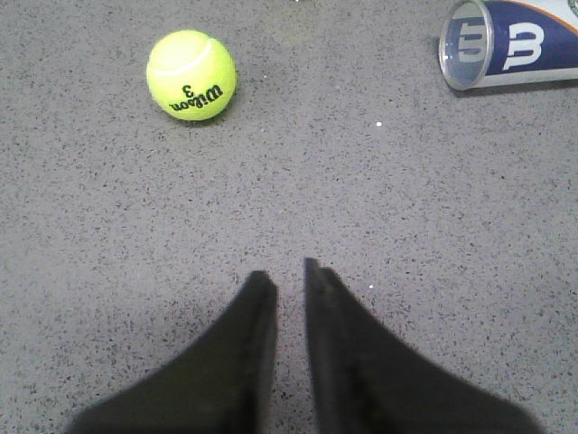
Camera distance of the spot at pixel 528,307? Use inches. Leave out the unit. 12.3
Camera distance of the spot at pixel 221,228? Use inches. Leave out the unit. 12.8
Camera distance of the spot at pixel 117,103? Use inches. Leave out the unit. 14.7
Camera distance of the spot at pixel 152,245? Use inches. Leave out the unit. 12.4
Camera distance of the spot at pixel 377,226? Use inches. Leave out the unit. 13.2
